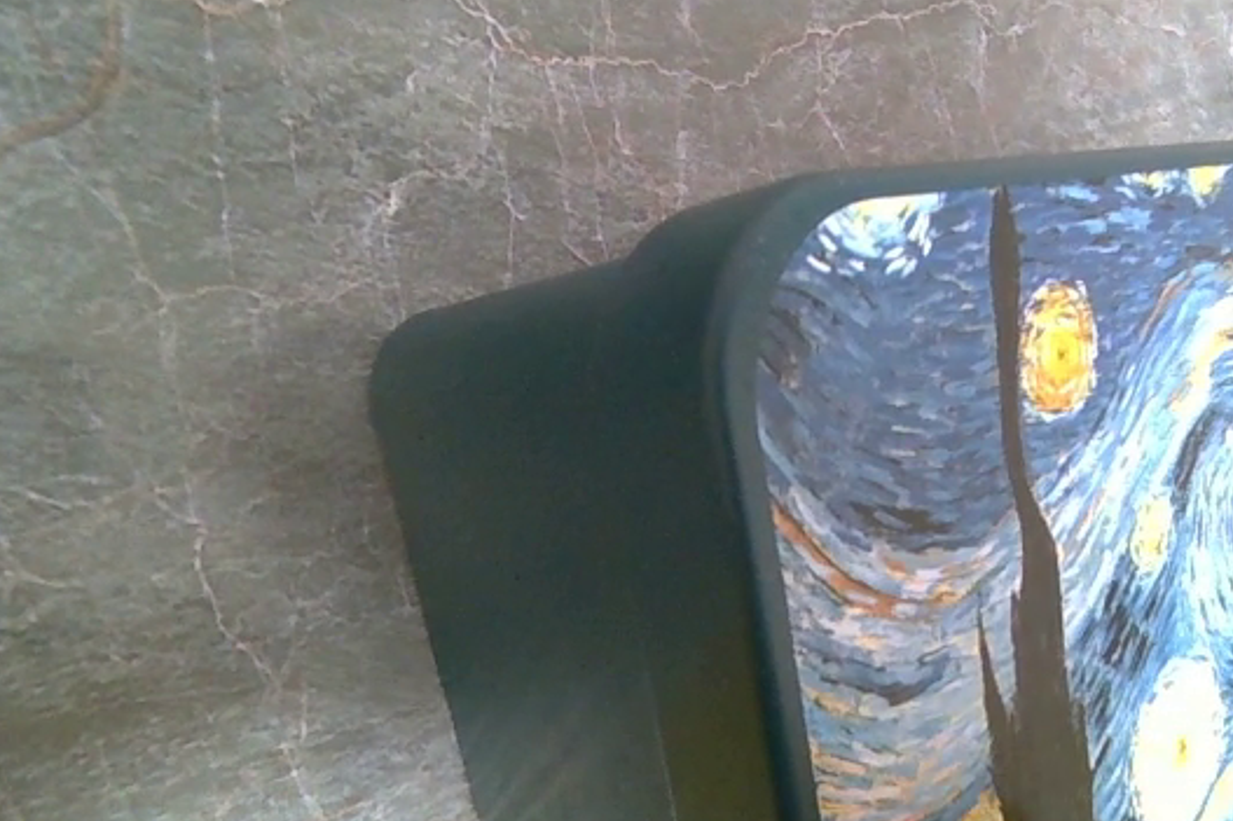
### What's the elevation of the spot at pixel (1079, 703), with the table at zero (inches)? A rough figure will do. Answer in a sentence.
It's 3 in up.

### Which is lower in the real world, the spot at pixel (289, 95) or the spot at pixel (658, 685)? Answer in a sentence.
The spot at pixel (289, 95) is lower.

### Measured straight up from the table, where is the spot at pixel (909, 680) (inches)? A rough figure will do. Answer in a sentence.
It's 3 in up.

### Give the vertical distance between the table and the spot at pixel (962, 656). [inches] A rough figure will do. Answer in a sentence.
Its height is 3 in.

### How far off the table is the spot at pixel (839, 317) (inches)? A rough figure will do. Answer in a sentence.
Its height is 3 in.

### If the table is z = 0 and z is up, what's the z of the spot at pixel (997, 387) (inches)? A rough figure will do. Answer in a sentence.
Its height is 3 in.

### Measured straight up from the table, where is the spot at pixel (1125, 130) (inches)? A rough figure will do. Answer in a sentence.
It's 0 in up.

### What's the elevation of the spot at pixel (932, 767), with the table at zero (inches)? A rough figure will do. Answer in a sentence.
Its height is 3 in.

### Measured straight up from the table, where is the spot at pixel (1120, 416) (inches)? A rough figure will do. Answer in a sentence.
It's 3 in up.

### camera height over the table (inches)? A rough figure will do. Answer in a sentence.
It's 5 in up.

